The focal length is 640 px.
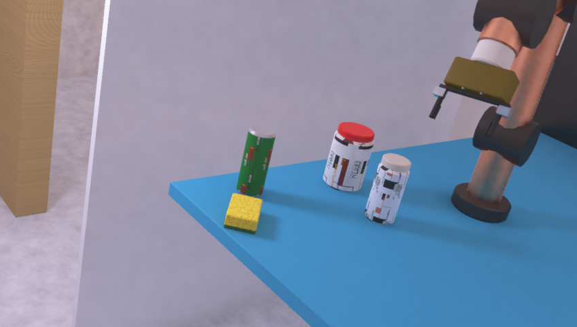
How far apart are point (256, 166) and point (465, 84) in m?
0.41

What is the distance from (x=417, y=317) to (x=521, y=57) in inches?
22.89

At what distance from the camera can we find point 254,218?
112.6 centimetres

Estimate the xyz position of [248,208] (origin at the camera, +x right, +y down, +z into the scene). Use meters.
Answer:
(-0.071, 0.080, 1.155)

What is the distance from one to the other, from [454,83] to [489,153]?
0.31m

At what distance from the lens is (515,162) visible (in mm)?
1340

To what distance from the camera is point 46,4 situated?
6.547 ft

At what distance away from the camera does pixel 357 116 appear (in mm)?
2020

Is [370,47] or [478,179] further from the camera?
[370,47]

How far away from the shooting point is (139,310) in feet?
5.84

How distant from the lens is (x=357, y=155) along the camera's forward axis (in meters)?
1.33

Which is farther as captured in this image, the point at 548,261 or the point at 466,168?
the point at 466,168

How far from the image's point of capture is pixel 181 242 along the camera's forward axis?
176.8 cm

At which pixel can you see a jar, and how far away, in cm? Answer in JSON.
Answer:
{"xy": [349, 157], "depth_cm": 133.5}

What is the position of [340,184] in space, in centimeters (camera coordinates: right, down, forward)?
(11.0, 4.5, 136.1)

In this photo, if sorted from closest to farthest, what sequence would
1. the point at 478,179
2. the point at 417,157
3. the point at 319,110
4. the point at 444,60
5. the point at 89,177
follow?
the point at 478,179
the point at 89,177
the point at 417,157
the point at 319,110
the point at 444,60

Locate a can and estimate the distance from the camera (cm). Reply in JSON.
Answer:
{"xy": [255, 160], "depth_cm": 122.0}

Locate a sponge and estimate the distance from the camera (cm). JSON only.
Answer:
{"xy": [243, 213], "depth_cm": 113.3}

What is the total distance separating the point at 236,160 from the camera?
69.45 inches

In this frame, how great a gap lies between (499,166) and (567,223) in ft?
0.88
